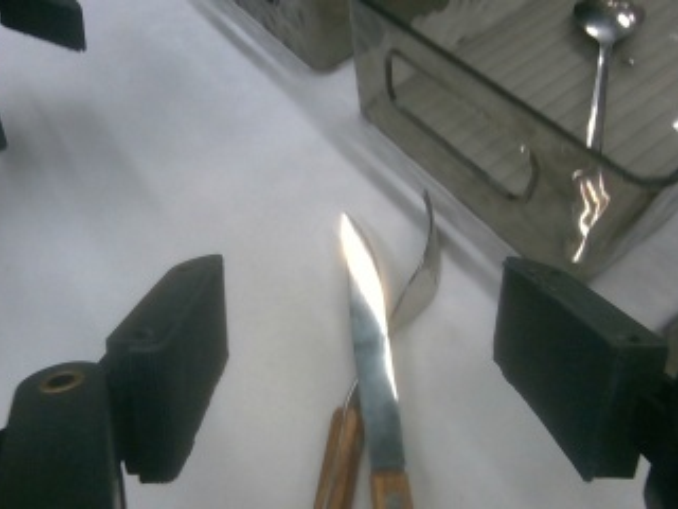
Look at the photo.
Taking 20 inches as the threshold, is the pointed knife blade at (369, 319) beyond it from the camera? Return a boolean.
false

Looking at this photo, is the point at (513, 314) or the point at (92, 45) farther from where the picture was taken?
the point at (92, 45)

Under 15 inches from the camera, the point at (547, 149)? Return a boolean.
true

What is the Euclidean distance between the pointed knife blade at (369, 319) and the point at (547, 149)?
around 3.7 inches

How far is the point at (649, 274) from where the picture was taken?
around 7.9 inches

